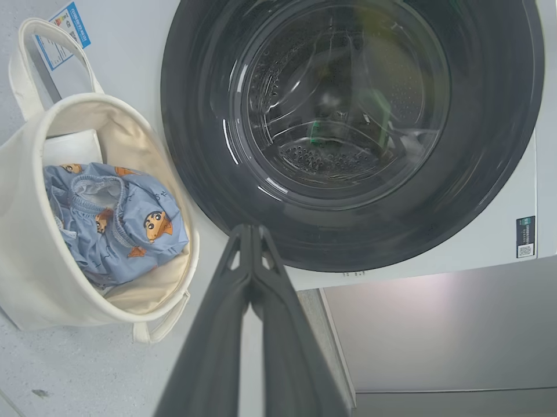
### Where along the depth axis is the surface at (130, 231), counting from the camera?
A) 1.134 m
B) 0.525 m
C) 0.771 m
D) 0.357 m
D

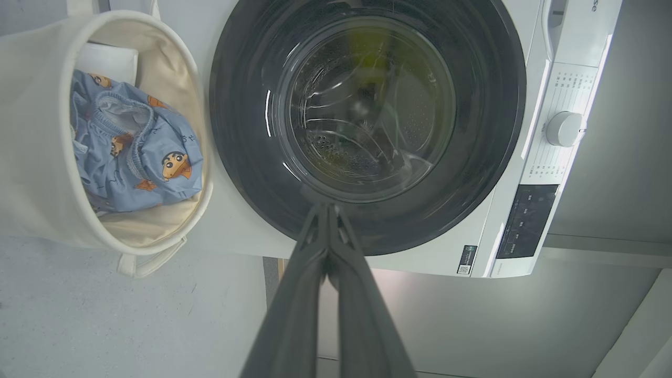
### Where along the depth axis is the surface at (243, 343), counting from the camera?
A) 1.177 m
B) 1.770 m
A

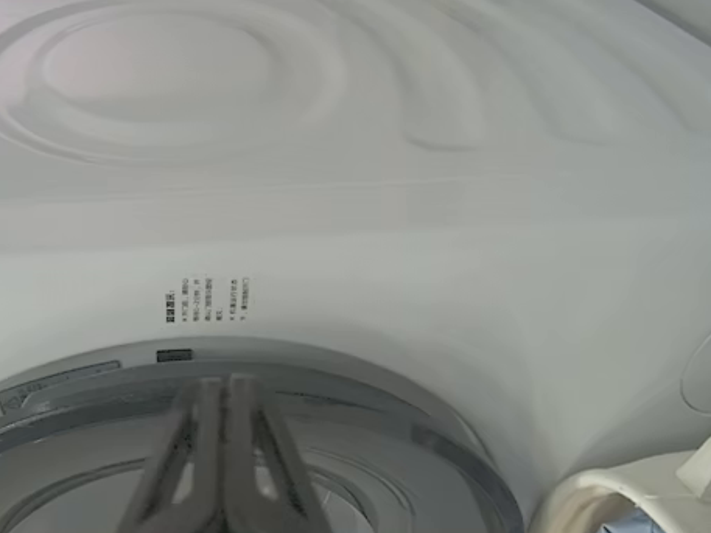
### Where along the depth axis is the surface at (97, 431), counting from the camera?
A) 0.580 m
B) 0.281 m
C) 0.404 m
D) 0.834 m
C

